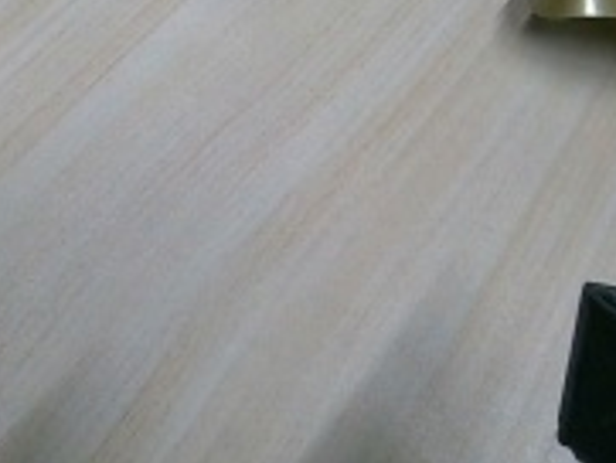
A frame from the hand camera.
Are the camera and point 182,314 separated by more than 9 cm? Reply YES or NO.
YES.
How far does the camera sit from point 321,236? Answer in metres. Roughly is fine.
0.14 m.
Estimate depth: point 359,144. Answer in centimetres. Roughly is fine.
15 cm.
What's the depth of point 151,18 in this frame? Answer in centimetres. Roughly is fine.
15 cm.
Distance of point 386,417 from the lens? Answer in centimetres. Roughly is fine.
12 cm.
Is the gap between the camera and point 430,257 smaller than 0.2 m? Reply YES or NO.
YES.
